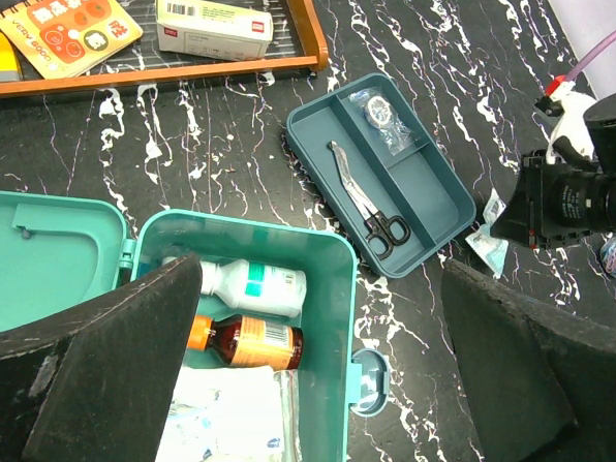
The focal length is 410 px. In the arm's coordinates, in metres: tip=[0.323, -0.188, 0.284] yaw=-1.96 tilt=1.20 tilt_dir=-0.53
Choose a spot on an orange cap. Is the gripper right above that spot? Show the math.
Orange cap: at (201, 342)
Where the gripper would land: (232, 312)
Offset right in the picture: about -0.025 m
Offset up in the picture: about -0.026 m
Picture right, in the arm's axes = (cos(yaw), sin(yaw)) = (cos(-1.96), sin(-1.96)) = (-0.379, -0.925)
Picture up, in the arm's axes = (-sin(yaw), cos(yaw)) = (0.925, -0.379)
Move = offset right * picture right + offset up * picture up = -0.025 * (-0.379, -0.925) + (-0.026) * (0.925, -0.379) = (-0.015, 0.033) m
New position = tip + move = (0.323, -0.188) + (-0.015, 0.033) = (0.308, -0.155) m
Distance to move = sqrt((-0.015)^2 + 0.033^2) = 0.036 m
Lined up (within 0.02 m)? 0.036 >= 0.02, so no
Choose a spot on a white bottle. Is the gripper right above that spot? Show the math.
White bottle: at (255, 286)
Where the gripper would land: (232, 312)
Offset right in the picture: about 0.016 m
Offset up in the picture: about 0.021 m
Picture right, in the arm's axes = (cos(yaw), sin(yaw)) = (cos(-1.96), sin(-1.96)) = (-0.379, -0.925)
Picture up, in the arm's axes = (-sin(yaw), cos(yaw)) = (0.925, -0.379)
Move = offset right * picture right + offset up * picture up = 0.016 * (-0.379, -0.925) + 0.021 * (0.925, -0.379) = (0.013, -0.023) m
New position = tip + move = (0.323, -0.188) + (0.013, -0.023) = (0.336, -0.211) m
Distance to move = sqrt(0.013^2 + (-0.023)^2) = 0.026 m
Lined up (within 0.02 m)? 0.026 >= 0.02, so no
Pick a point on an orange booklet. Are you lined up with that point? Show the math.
Orange booklet: at (67, 28)
Where the gripper would land: (232, 312)
Offset right in the picture: about -0.178 m
Offset up in the picture: about 0.266 m
Picture right, in the arm's axes = (cos(yaw), sin(yaw)) = (cos(-1.96), sin(-1.96)) = (-0.379, -0.925)
Picture up, in the arm's axes = (-sin(yaw), cos(yaw)) = (0.925, -0.379)
Move = offset right * picture right + offset up * picture up = -0.178 * (-0.379, -0.925) + 0.266 * (0.925, -0.379) = (0.314, 0.064) m
New position = tip + move = (0.323, -0.188) + (0.314, 0.064) = (0.637, -0.124) m
Distance to move = sqrt(0.314^2 + 0.064^2) = 0.320 m
Lined up (within 0.02 m)? 0.320 >= 0.02, so no
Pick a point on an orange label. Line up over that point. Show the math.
Orange label: at (265, 343)
Where the gripper would land: (232, 312)
Offset right in the picture: about 0.027 m
Offset up in the picture: about -0.027 m
Picture right, in the arm's axes = (cos(yaw), sin(yaw)) = (cos(-1.96), sin(-1.96)) = (-0.379, -0.925)
Picture up, in the arm's axes = (-sin(yaw), cos(yaw)) = (0.925, -0.379)
Move = offset right * picture right + offset up * picture up = 0.027 * (-0.379, -0.925) + (-0.027) * (0.925, -0.379) = (-0.035, -0.015) m
New position = tip + move = (0.323, -0.188) + (-0.035, -0.015) = (0.288, -0.203) m
Distance to move = sqrt((-0.035)^2 + (-0.015)^2) = 0.038 m
Lined up to begin with (within 0.02 m)? 0.038 >= 0.02, so no
